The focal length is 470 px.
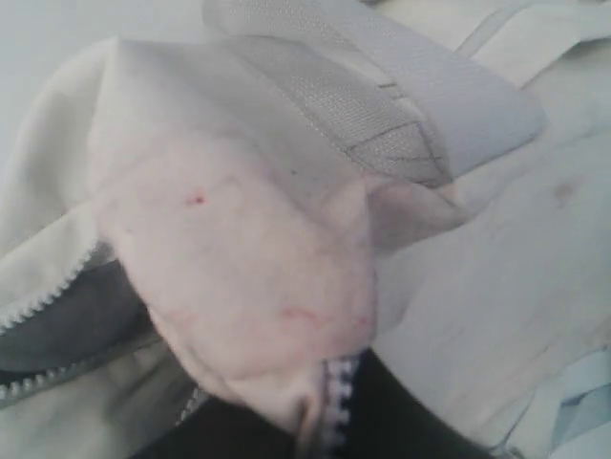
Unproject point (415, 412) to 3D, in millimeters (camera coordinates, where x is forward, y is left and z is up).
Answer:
(73, -17, -31)

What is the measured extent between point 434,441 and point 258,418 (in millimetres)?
25

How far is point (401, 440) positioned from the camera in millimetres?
64

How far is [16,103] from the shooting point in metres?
0.185

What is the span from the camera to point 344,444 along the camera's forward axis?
0.206ft

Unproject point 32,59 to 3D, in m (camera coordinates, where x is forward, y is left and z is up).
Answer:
(0.190, 0.108, 0.059)

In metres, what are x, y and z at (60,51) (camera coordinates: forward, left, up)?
(0.195, 0.100, 0.065)

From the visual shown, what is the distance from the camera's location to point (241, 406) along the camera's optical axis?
0.072 meters

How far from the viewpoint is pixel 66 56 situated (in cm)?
19.6

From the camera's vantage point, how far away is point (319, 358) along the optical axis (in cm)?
8.1

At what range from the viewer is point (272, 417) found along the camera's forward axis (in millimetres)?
69

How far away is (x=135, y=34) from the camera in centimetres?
20.8

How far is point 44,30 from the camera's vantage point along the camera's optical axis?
193 millimetres
